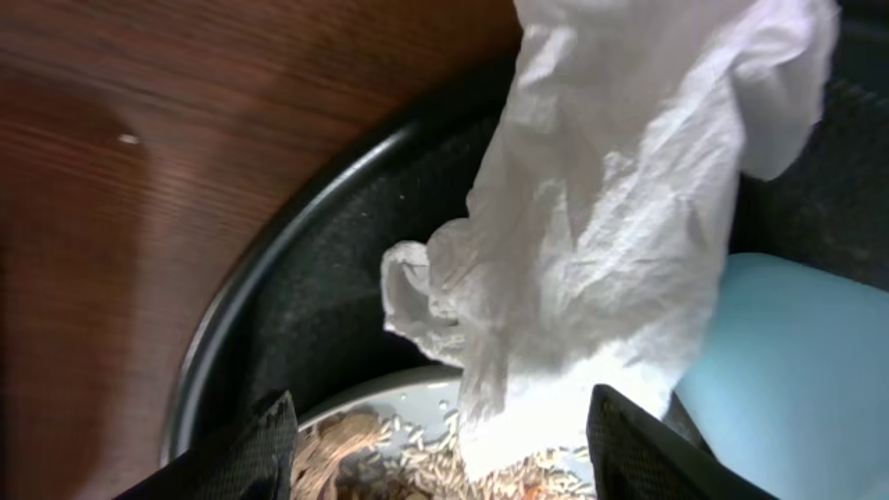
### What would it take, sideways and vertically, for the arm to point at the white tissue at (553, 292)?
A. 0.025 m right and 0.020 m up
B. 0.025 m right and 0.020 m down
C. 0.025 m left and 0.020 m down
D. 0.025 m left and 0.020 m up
A

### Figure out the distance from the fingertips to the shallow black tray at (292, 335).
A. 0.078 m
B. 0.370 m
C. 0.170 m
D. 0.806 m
A

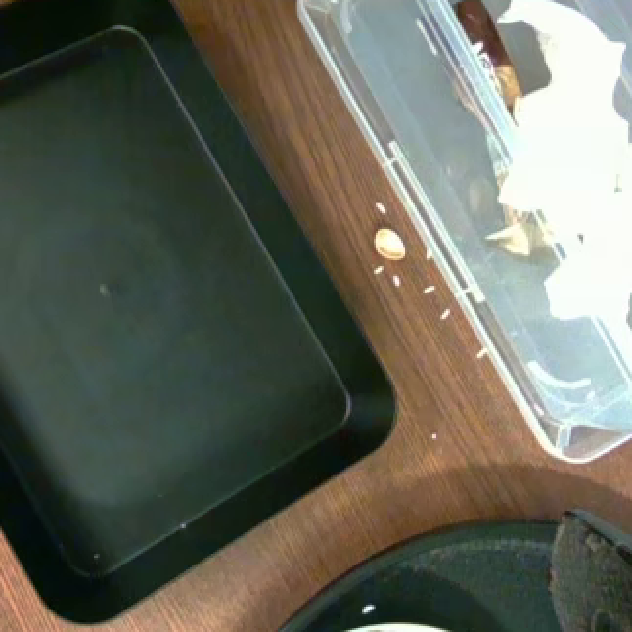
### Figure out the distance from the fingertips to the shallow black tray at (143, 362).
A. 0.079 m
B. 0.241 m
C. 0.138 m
B

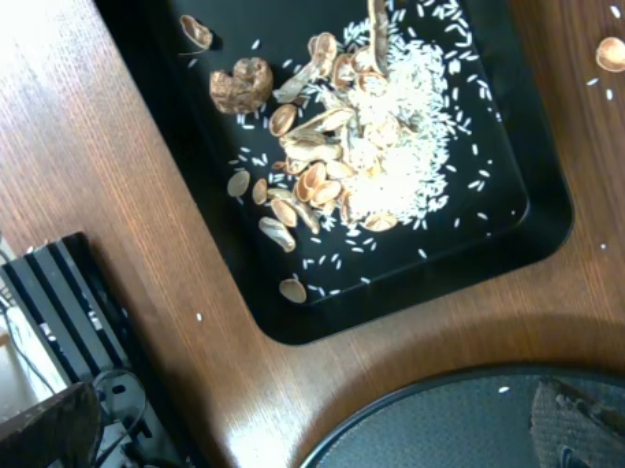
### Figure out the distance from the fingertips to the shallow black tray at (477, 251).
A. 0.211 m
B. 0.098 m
A

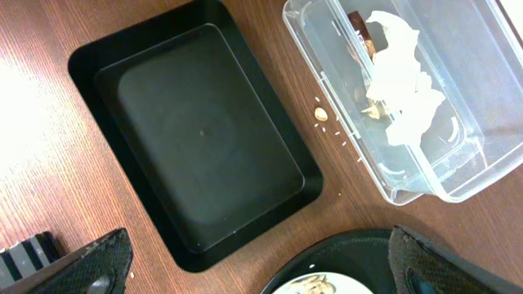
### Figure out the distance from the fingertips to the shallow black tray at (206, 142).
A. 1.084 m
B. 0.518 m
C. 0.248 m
C

